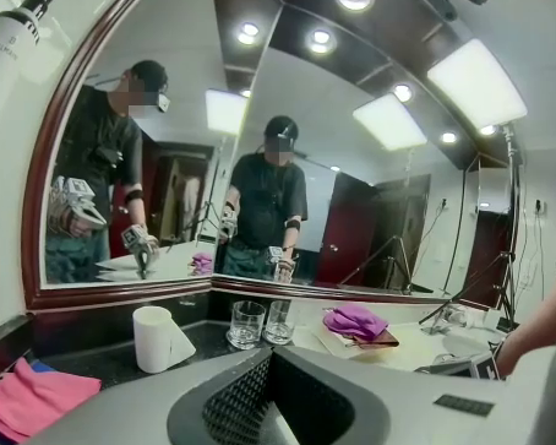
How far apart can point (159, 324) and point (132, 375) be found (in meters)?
0.108

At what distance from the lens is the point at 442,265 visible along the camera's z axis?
1244 mm

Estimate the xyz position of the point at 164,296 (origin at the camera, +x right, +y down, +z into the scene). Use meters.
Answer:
(-0.243, 0.150, 0.332)

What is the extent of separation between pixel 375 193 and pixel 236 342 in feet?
7.869

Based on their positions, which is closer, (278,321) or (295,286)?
(278,321)

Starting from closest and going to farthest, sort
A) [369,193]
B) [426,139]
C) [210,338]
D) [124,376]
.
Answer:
[124,376], [210,338], [426,139], [369,193]

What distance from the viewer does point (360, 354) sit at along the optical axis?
0.398 meters

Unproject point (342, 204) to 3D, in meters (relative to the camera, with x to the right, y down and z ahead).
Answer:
(0.743, -0.225, 2.102)

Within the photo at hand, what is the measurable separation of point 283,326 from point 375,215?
7.264 feet

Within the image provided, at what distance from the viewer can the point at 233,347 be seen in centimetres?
35.0

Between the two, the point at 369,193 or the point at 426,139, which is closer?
the point at 426,139

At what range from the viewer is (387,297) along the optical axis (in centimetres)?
62.3

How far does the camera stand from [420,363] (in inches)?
14.42

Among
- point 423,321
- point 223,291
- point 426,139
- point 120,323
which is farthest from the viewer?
point 426,139

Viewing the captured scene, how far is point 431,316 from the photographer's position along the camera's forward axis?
2.198 feet

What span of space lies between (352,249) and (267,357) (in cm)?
223.4

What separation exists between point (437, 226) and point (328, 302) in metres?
1.545

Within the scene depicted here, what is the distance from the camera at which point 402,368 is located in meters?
0.343

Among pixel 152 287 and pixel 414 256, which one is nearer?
pixel 152 287

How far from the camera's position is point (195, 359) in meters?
0.278

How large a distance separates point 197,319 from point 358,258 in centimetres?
211.4

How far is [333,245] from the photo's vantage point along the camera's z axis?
6.748ft

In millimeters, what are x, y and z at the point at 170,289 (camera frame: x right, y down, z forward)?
(-232, 139, 343)
